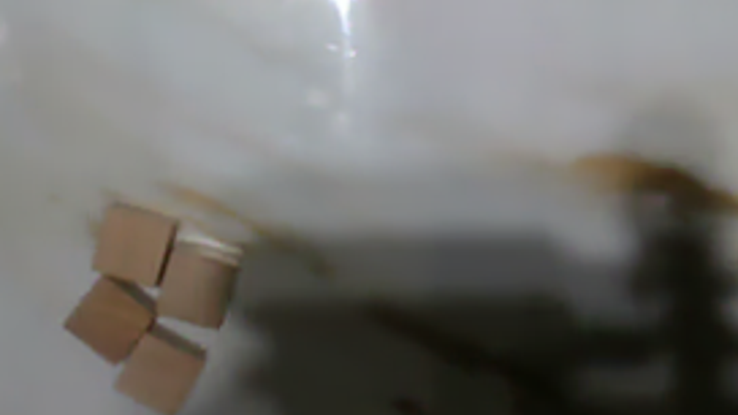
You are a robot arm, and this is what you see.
- Looking at the picture, what's the actual width of the small tan block seen at (107, 321)?
- 0.8 inches
